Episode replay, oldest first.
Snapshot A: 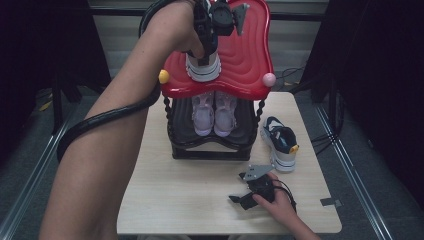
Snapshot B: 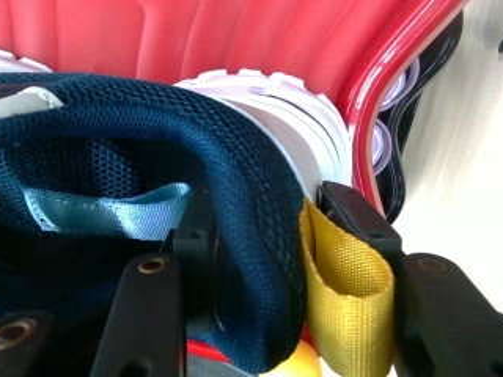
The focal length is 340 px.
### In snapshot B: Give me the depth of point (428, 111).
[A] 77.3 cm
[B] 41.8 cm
B

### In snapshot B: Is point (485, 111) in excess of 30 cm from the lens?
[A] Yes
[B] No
A

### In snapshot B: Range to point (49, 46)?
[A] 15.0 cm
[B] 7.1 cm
A

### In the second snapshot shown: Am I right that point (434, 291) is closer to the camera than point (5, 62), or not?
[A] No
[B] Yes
B

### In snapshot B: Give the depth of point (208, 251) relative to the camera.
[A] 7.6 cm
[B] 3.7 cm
A

